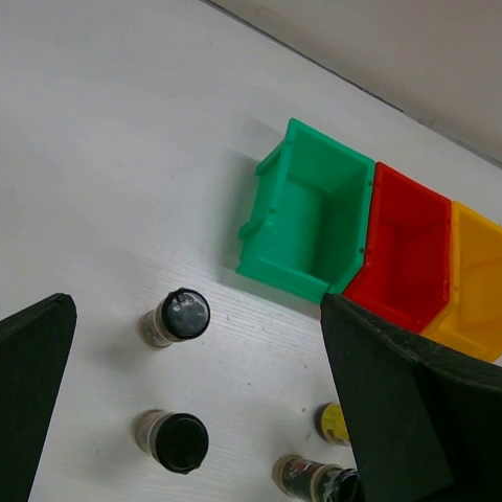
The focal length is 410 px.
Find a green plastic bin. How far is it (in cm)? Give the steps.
Pixel: (304, 234)
Endpoints: (289, 291), (330, 138)
Span in the image = √((330 - 289)² + (291 - 138)²) = 158 px
Physical span ≈ 18.3 cm
Distance from the camera = focal length × physical span / span in the image = 410 × 18.3 / 158 = 47.5 cm
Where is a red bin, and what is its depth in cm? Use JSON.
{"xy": [402, 282], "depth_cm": 52.9}
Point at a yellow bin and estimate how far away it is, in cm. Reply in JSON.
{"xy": [480, 323], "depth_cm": 53.6}
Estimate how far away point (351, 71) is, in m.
0.65
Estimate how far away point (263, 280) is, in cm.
44.5
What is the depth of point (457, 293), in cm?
46.7
